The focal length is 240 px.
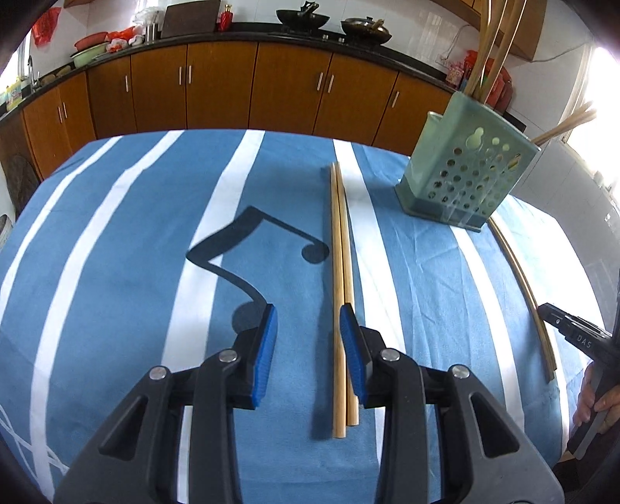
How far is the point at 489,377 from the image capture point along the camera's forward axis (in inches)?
5.34

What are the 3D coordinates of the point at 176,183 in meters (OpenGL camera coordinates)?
(-0.138, 0.073, -0.212)

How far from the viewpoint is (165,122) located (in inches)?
42.20

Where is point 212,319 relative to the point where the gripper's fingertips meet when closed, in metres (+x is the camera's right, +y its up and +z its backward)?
(-0.061, -0.007, -0.007)

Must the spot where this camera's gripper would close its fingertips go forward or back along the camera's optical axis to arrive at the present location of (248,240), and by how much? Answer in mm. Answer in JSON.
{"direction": "forward", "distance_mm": 51}

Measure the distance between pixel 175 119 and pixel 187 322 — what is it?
1444mm

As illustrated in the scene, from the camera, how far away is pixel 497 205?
0.223m

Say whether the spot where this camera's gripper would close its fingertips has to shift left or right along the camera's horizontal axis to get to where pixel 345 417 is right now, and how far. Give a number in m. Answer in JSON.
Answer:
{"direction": "right", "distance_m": 0.021}

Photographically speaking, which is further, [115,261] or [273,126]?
[273,126]

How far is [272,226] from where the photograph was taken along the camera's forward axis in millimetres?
195

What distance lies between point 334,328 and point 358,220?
11.2 centimetres

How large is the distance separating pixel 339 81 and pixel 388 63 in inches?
11.48

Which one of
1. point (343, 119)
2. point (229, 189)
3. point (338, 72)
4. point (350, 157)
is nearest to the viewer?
point (229, 189)

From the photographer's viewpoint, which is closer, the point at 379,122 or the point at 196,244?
the point at 196,244

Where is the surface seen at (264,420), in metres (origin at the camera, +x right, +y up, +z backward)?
(-0.025, -0.092, -0.106)

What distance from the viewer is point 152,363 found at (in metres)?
0.111

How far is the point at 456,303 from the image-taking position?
17.8 cm

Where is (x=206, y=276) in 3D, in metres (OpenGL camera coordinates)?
(-0.072, -0.016, -0.155)

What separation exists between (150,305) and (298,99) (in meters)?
1.296

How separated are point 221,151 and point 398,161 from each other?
0.258m

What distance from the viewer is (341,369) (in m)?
0.128

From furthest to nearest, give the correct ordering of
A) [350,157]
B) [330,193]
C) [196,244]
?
[350,157] → [330,193] → [196,244]

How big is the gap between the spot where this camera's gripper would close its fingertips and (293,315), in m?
0.023

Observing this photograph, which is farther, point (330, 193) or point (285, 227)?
point (330, 193)

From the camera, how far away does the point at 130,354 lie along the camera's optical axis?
109 mm

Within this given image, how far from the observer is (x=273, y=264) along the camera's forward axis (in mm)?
172

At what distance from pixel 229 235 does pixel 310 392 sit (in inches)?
5.09
